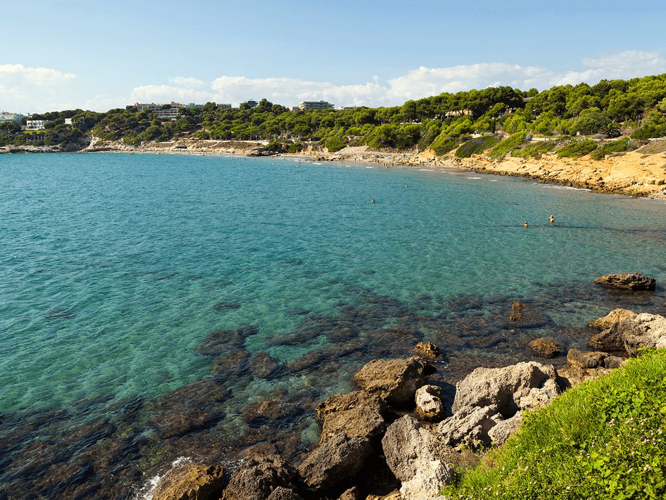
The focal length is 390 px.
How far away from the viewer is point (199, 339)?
20.8 m

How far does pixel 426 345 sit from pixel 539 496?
12132mm

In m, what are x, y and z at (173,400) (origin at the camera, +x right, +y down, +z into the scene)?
(-6.56, 6.18, 16.17)

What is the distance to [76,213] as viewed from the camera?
180 ft

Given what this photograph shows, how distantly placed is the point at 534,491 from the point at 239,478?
7713 millimetres

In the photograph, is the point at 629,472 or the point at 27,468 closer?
the point at 629,472

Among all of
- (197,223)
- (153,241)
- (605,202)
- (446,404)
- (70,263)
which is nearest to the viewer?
(446,404)

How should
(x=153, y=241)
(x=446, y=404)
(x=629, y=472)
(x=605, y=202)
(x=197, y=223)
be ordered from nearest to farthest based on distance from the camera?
1. (x=629, y=472)
2. (x=446, y=404)
3. (x=153, y=241)
4. (x=197, y=223)
5. (x=605, y=202)

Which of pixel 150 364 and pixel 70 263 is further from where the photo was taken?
pixel 70 263

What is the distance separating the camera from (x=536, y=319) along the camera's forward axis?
23.2 metres

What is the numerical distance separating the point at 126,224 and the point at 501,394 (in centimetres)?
4620

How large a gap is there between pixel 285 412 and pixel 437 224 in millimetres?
38091

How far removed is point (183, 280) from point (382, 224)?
27.3 meters

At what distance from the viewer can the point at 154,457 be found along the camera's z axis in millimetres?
13289

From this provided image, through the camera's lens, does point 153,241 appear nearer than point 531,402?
No

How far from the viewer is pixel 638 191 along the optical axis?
64938 mm

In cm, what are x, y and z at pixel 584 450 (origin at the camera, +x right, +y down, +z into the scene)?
(541, 431, 843)

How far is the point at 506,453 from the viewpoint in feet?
31.9

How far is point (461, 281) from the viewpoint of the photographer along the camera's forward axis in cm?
2920

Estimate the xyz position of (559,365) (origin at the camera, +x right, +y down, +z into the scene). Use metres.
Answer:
(10.70, 5.45, 18.56)

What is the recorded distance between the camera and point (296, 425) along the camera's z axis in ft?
48.6

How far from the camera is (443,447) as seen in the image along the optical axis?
1205 cm

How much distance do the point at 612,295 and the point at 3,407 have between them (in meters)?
33.7
